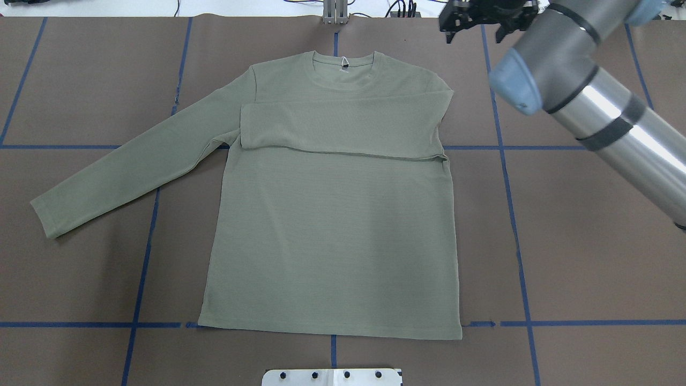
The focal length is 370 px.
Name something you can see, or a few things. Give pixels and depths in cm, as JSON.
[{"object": "aluminium frame post", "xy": [335, 12], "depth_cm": 98.9}]
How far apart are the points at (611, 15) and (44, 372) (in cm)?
105.9
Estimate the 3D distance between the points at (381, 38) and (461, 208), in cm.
51.4
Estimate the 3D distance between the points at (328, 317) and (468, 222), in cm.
36.9
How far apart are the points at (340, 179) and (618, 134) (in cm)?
54.5
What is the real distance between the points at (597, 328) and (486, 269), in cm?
24.3
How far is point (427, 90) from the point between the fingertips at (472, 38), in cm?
26.1
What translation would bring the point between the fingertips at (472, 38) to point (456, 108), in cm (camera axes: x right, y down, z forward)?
4.6, 7.0, 25.4
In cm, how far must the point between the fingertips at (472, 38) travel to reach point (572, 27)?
29.1
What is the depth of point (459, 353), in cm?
74.1
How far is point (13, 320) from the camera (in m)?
0.753
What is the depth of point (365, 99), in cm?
94.3
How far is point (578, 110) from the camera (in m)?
0.438
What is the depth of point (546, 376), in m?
0.732
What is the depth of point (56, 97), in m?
0.936
